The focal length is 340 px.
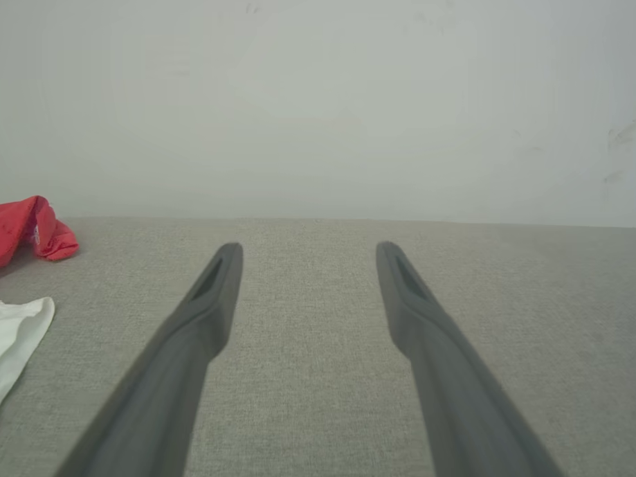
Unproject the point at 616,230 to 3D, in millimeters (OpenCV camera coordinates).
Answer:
(477, -12, 519)

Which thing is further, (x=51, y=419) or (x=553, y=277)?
(x=553, y=277)

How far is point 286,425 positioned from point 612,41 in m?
0.791

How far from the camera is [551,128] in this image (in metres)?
0.628

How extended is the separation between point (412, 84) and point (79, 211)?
0.649m

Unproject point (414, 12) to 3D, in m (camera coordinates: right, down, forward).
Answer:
(0.151, -0.354, 0.509)

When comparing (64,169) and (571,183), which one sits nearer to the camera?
(64,169)

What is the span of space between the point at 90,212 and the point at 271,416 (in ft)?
1.954

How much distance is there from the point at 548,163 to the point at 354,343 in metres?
0.635

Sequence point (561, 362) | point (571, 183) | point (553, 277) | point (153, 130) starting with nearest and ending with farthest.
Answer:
point (561, 362), point (553, 277), point (153, 130), point (571, 183)

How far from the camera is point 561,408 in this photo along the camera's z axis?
0.234m

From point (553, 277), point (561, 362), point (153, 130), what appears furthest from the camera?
point (153, 130)

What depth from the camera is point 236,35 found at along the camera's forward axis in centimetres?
50.2

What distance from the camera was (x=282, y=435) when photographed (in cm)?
20.7

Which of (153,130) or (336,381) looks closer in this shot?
(336,381)

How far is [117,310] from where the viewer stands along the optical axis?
28.7cm

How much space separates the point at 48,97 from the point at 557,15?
2.769ft

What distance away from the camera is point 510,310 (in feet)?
1.039

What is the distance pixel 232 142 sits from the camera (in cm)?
58.4

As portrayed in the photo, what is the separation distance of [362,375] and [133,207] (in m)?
0.561

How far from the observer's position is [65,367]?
0.236 meters

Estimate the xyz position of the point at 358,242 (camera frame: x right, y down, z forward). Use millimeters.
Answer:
(49, 5, 413)

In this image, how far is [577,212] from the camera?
2.410 feet
